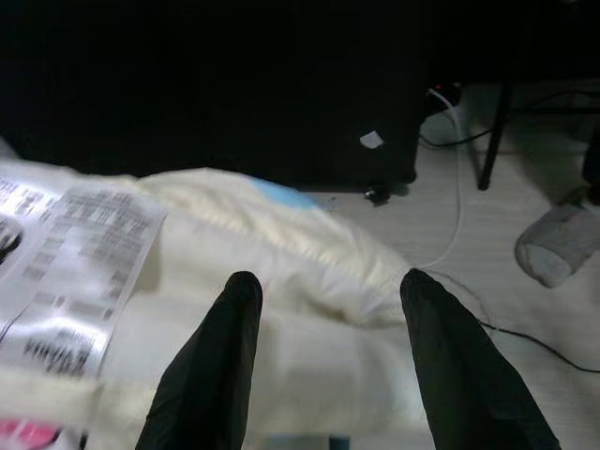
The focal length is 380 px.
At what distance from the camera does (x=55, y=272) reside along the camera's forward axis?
162mm

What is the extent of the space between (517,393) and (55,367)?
163 mm

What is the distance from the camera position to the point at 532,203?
0.853m

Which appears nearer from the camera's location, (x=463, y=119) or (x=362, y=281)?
(x=362, y=281)

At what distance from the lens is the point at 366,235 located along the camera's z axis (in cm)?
26.5

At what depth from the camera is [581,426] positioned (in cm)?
58.9

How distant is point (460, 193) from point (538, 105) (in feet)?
1.245

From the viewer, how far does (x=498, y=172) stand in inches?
36.01

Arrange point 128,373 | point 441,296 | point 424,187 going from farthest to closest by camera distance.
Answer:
point 424,187 → point 128,373 → point 441,296

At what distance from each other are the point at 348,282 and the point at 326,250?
0.024 m

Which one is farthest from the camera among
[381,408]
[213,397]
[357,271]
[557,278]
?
[557,278]

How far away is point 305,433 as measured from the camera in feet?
0.590

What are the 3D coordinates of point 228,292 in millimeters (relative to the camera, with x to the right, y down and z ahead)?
(-18, 16, 93)

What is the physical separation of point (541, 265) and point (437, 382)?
803mm

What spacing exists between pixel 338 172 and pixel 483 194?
340 mm

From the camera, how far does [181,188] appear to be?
220 millimetres

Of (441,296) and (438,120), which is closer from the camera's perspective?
(441,296)

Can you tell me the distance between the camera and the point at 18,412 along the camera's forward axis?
157mm

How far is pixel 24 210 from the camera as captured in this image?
0.173 m

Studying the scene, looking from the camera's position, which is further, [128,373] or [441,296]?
[128,373]

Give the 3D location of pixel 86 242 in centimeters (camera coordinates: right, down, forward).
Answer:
(-9.7, 0.7, 17.1)

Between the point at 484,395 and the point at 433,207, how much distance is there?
0.865 m

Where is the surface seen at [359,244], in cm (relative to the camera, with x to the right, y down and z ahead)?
(3.7, 1.2, 25.2)
